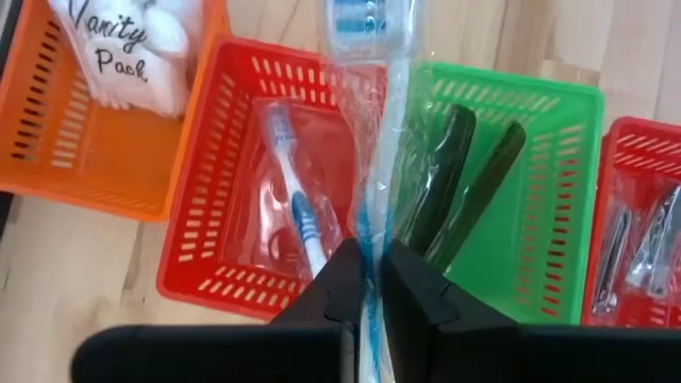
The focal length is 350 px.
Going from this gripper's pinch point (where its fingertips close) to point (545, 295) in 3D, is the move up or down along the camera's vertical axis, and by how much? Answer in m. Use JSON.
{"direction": "down", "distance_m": 0.042}

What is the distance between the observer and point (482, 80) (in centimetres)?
19.8

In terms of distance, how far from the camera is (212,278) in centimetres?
21.6

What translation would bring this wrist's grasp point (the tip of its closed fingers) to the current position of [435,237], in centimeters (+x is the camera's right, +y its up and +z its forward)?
(5.1, -0.9, 11.6)

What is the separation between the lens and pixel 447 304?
64mm

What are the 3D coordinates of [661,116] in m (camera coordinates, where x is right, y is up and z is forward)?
(0.235, 0.058, 0.251)

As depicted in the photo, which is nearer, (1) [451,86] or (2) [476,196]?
(1) [451,86]

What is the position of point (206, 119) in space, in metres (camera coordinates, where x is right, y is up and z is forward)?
(-0.079, 0.044, 0.200)

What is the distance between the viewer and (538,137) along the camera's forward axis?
0.769 feet

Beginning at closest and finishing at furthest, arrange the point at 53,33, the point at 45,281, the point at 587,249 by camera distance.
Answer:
the point at 587,249
the point at 53,33
the point at 45,281

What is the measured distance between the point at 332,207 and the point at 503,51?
174 mm

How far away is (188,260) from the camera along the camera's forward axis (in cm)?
21.0

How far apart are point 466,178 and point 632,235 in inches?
4.88

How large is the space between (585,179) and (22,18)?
13.29 inches

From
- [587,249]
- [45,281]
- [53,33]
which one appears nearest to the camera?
[587,249]

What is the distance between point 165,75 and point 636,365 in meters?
0.234

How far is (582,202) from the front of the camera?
194 millimetres

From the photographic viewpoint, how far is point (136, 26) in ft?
0.619

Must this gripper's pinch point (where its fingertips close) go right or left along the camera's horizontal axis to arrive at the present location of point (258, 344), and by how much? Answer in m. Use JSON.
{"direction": "left", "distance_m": 0.018}

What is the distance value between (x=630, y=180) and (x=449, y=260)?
143mm

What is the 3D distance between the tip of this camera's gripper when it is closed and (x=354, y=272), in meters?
0.032

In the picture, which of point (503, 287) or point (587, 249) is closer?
point (587, 249)

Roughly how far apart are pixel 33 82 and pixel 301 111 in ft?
0.542

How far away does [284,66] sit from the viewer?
208 mm

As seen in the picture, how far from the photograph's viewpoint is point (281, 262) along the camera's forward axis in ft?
0.794

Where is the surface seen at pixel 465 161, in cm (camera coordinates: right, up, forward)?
(8.3, 2.3, 23.3)
